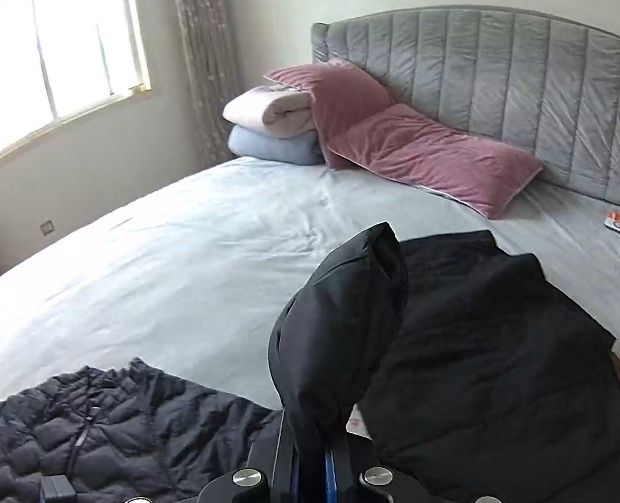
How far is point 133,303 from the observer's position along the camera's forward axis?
742mm

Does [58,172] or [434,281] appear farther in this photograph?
[58,172]

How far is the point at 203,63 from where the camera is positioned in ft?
6.937

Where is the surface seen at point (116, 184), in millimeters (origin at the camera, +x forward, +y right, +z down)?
(2070, -1248, -486)

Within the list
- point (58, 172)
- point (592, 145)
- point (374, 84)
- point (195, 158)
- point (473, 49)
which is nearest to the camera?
point (592, 145)

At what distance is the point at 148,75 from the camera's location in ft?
6.619

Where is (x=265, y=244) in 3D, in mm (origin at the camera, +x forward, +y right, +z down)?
(881, -110, -19)

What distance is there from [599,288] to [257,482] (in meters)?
0.819

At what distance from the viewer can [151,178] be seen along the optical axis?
7.279 ft

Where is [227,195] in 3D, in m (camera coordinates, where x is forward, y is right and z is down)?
(1.222, -0.284, -0.200)

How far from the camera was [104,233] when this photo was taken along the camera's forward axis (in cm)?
116.1

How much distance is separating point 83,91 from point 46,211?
2.652 feet

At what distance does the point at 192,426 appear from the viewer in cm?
42.6

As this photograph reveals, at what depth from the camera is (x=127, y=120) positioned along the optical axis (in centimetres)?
201.6

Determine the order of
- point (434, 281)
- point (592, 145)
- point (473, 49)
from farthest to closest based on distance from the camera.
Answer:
point (473, 49) > point (592, 145) > point (434, 281)

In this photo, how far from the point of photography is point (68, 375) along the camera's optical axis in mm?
532

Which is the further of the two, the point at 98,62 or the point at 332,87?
the point at 98,62

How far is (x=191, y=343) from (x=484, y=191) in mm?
821

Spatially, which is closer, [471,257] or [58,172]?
[471,257]

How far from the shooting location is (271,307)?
0.660m

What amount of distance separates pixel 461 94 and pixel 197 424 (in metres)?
1.327

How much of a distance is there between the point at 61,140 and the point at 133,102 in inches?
20.79

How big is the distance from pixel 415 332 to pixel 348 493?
373 mm
